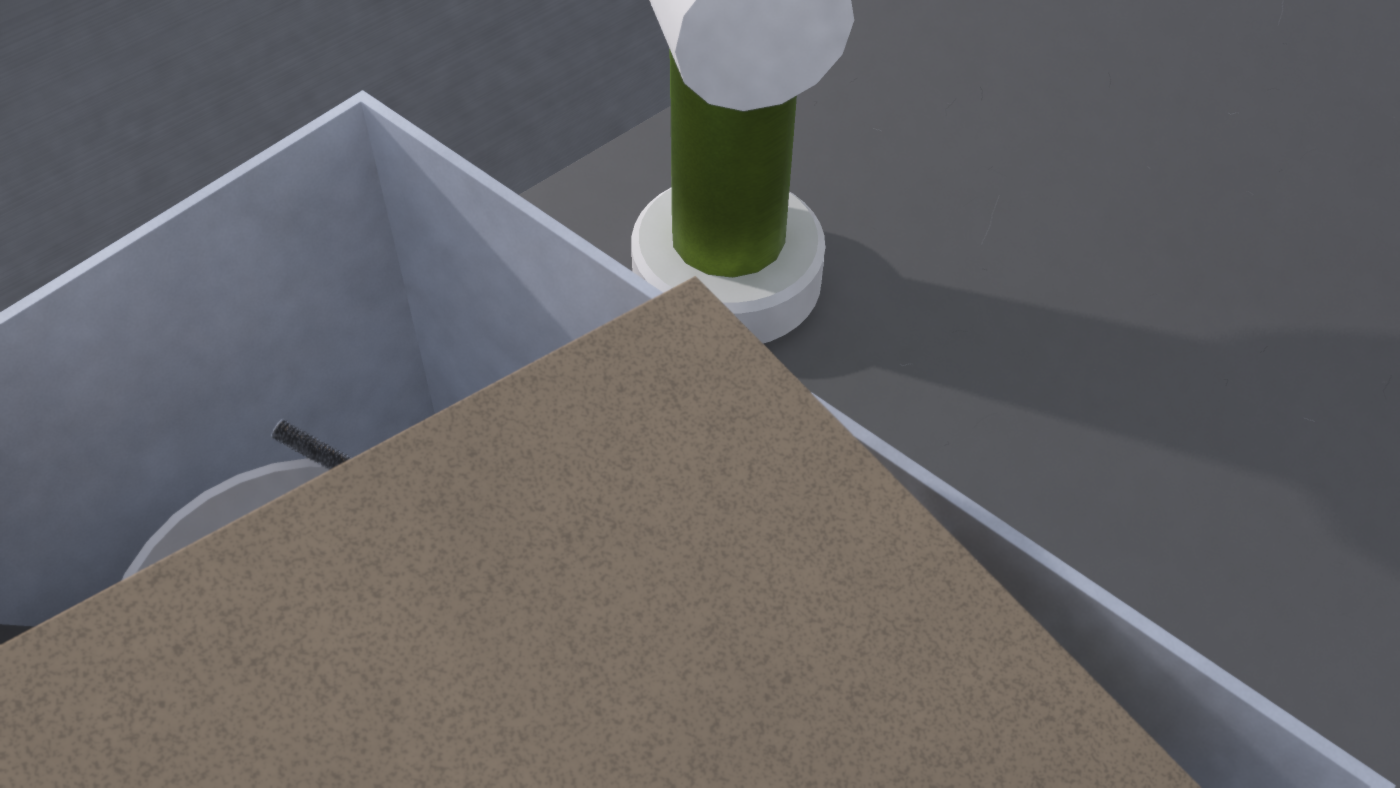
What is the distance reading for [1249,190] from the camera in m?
0.797

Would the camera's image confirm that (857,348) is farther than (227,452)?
Yes

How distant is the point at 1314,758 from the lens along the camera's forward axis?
0.352 meters

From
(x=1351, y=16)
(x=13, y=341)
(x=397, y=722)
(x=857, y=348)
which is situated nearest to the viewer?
(x=397, y=722)

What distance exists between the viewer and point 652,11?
1282 mm

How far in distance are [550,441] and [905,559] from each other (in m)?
0.097

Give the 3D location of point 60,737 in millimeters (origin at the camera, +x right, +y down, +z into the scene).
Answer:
(-127, 68, 274)

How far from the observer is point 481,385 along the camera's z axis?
58.9cm

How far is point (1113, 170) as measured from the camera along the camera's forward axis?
807 mm

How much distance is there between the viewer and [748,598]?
1.104 feet

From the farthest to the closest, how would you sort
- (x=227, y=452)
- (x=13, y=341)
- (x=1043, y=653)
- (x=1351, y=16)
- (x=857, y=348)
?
1. (x=1351, y=16)
2. (x=857, y=348)
3. (x=227, y=452)
4. (x=13, y=341)
5. (x=1043, y=653)

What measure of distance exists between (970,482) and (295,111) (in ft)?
2.125

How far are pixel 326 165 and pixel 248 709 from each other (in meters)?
0.271

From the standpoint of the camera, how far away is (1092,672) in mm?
399

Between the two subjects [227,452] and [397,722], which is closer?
[397,722]

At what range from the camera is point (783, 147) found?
651 millimetres

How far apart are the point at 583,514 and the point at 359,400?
290 millimetres

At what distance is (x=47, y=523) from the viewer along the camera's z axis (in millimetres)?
498

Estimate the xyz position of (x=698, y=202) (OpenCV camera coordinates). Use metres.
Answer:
(-0.001, -0.093, 0.669)

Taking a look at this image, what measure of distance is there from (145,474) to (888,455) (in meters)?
0.291

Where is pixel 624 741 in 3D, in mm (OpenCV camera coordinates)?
(-17, 77, 306)

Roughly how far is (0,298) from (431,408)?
1.650 feet
